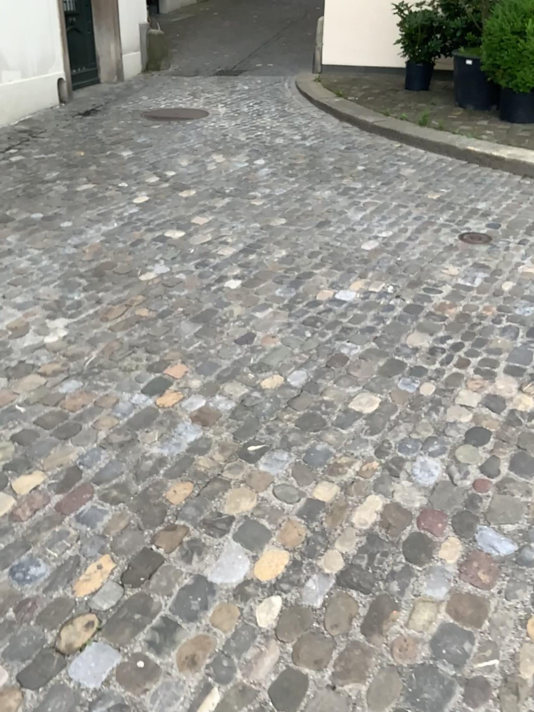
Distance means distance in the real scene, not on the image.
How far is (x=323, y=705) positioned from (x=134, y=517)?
2.46ft

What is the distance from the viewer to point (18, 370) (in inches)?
103

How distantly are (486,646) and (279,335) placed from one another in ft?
5.09

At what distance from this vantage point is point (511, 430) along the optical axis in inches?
91.5

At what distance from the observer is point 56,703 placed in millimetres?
1459

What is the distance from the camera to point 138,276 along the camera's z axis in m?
3.37

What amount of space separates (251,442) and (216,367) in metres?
0.48

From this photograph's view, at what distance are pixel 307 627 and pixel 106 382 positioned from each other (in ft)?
4.14

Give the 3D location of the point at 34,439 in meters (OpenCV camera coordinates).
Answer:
(-0.77, 0.28, 2.23)

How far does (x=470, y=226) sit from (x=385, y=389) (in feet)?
6.36

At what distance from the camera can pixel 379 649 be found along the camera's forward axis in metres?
1.58

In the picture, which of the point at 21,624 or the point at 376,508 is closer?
the point at 21,624

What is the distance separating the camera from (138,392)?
2475 mm

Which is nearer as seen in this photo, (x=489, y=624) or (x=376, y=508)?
(x=489, y=624)

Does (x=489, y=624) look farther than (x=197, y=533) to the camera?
No

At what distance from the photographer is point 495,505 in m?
2.01

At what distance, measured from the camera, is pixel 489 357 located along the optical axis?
2.73m

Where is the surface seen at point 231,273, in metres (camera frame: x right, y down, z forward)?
(-0.18, -0.42, 3.41)

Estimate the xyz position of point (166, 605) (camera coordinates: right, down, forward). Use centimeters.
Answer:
(-25, 62, 168)

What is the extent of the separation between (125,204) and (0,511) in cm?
281

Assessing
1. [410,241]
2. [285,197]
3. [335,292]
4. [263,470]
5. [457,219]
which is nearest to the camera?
[263,470]

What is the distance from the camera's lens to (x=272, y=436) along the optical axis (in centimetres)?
228

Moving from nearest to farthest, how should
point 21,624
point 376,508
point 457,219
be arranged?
point 21,624 → point 376,508 → point 457,219
